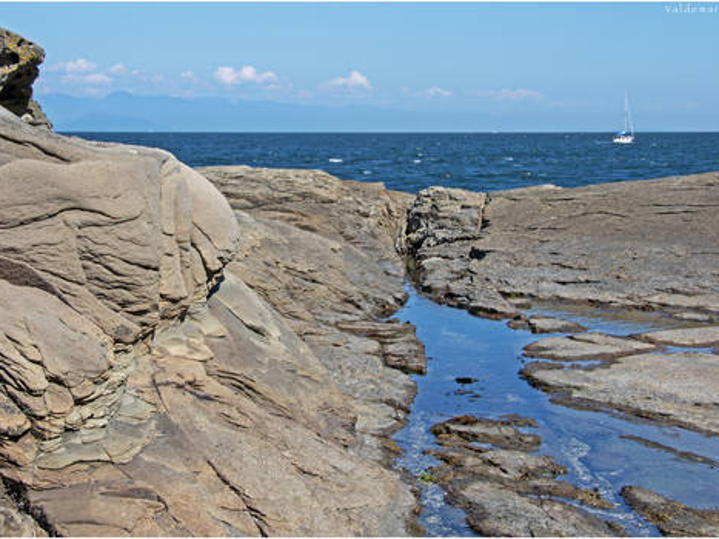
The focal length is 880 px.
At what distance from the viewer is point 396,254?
26.7 m

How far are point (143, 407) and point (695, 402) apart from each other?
28.1ft

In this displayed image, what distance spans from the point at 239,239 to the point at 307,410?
8.05 ft

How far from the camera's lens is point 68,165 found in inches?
368

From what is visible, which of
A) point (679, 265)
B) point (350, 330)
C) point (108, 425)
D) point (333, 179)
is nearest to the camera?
point (108, 425)

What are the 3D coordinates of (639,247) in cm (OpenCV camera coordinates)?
(752, -60, 2400)

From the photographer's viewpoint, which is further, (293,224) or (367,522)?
(293,224)

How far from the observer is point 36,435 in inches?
323

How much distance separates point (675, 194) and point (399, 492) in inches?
758

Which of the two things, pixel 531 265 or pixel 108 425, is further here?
pixel 531 265

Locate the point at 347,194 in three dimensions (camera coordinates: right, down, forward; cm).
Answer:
(-39, -234, 2774)

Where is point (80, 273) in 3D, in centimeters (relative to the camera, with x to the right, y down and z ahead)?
(-294, 4, 926)

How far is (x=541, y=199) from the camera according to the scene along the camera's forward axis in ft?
95.7

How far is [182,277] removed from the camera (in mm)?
10380

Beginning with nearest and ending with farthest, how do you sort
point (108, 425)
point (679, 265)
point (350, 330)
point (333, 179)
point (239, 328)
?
point (108, 425), point (239, 328), point (350, 330), point (679, 265), point (333, 179)

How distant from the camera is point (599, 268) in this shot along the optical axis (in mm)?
23148

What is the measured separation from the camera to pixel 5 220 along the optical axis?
9.07m

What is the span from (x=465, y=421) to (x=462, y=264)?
43.2 ft

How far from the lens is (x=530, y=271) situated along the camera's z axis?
2361 centimetres

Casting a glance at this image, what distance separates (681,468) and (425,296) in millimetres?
11786

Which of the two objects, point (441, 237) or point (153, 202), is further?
point (441, 237)

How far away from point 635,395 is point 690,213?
12987mm

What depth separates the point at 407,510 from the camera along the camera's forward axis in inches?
390
